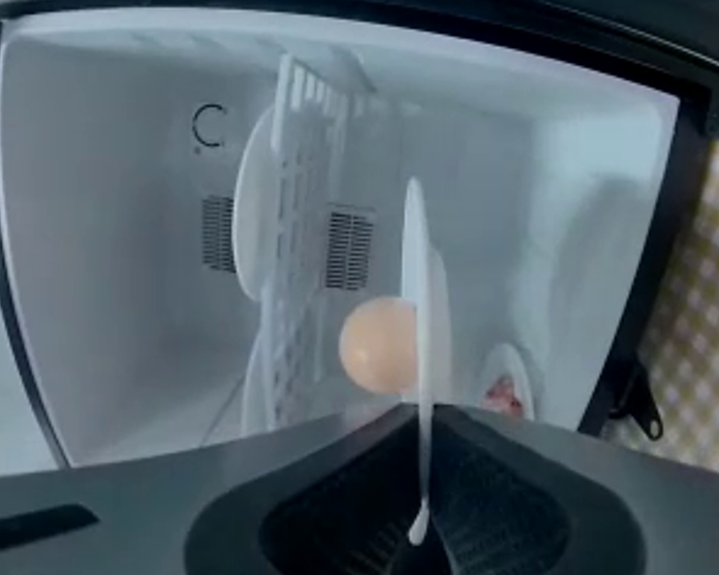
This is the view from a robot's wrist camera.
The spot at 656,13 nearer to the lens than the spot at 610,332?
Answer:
Yep.
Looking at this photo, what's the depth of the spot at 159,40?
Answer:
It's 0.178m away.
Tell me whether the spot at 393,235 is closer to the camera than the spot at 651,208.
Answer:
Nope.
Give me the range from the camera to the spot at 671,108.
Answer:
I'd estimate 0.134m.
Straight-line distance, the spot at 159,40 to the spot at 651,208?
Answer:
~0.296m
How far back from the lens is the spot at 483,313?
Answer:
Its depth is about 0.411m.
